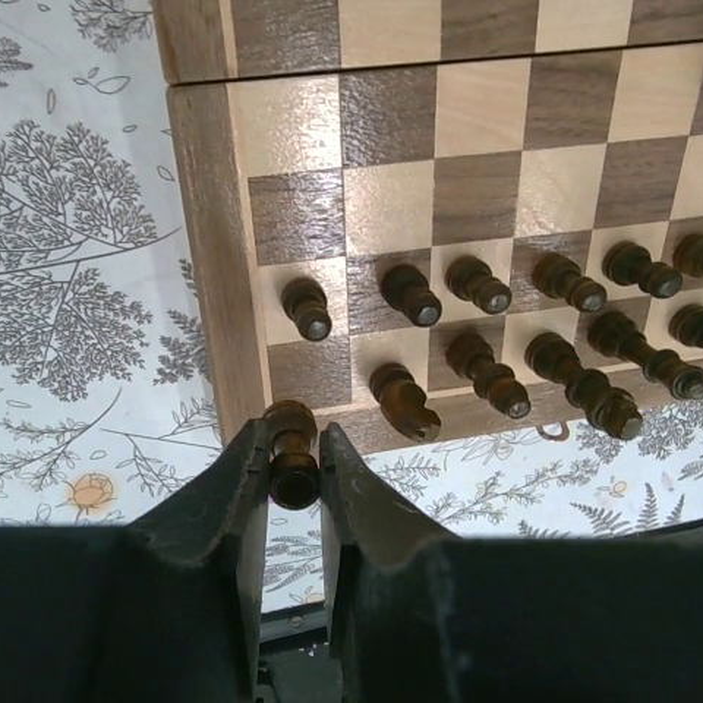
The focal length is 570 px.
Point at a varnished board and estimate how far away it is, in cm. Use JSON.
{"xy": [213, 40], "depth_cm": 16.2}
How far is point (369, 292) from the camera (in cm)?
20.4
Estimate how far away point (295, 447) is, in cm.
14.2
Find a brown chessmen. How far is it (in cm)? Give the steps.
Position in the image: (557, 274)
Edge pixels: (536, 266), (605, 301)
Apparent size = sqrt((605 - 536)^2 + (301 - 266)^2) = 77 px
Actual size: about 2.8 cm
Depth = focal length * actual size / apparent size = 570 * 2.8 / 77 = 20.7 cm
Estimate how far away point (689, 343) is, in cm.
22.6
